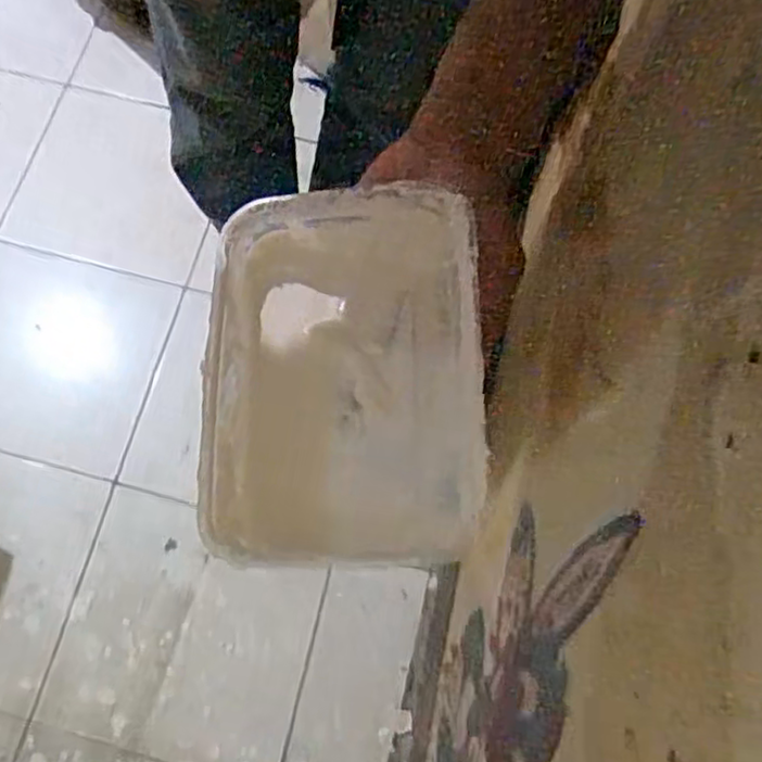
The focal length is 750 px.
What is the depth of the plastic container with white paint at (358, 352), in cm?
33.5
